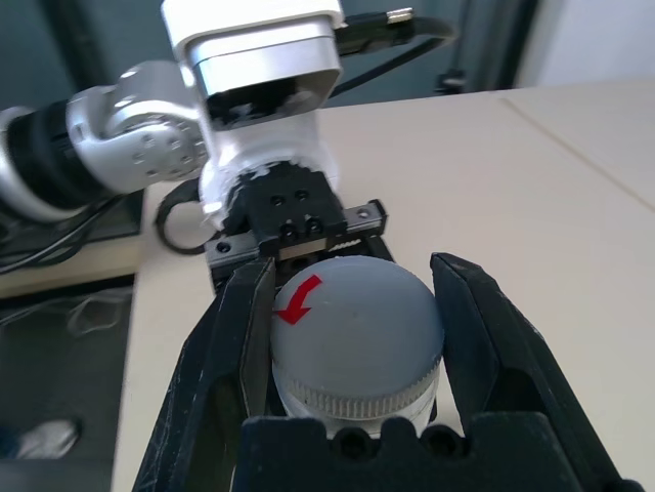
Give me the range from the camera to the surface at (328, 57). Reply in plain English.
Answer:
The z-distance from the camera to the surface at (328, 57) is 14.1 centimeters.
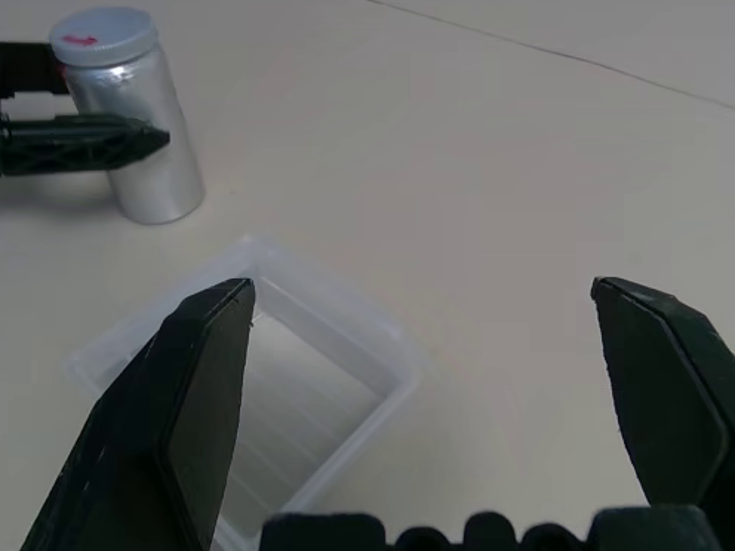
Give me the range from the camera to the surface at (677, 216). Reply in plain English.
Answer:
The z-distance from the camera to the surface at (677, 216) is 35.0 centimeters.
